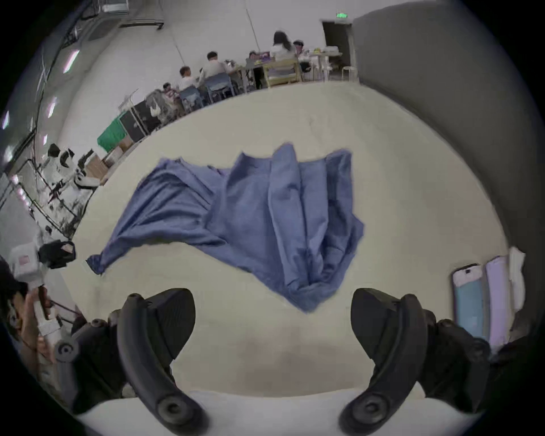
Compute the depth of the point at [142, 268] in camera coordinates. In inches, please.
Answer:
9.3 inches
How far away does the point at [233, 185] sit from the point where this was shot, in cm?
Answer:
28.6 centimetres
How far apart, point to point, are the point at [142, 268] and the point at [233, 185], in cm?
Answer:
24.4 centimetres
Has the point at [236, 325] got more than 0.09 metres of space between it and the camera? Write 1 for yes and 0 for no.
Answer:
1
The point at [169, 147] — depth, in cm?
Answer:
62.0 centimetres
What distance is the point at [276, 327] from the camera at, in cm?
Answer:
15.9 centimetres
